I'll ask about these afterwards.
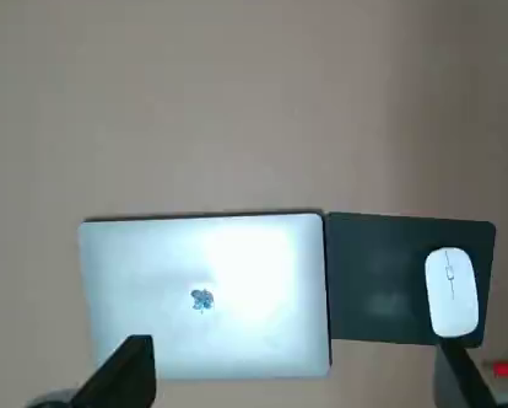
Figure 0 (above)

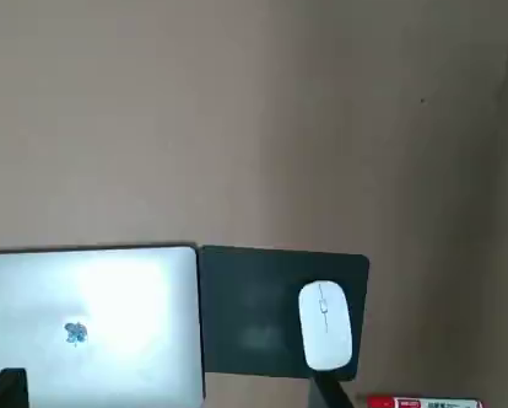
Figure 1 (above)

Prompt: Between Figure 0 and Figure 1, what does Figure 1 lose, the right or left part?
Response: Left

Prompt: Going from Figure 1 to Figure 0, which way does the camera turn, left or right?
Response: Left

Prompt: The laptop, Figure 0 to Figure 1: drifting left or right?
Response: Left

